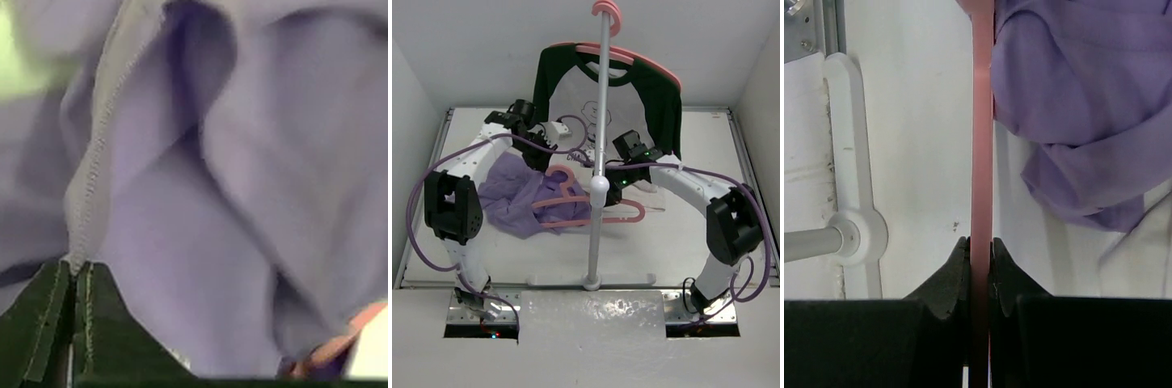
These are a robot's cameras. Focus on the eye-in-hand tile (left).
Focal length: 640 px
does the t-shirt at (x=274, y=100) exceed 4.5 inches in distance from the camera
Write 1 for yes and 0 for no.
1
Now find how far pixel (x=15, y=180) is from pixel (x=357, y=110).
Estimated: 5.1 inches.
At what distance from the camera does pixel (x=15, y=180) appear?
9.8 inches.
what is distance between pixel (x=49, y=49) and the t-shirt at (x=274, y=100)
The distance is about 3.3 inches.
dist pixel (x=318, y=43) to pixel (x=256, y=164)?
About 1.8 inches apart.
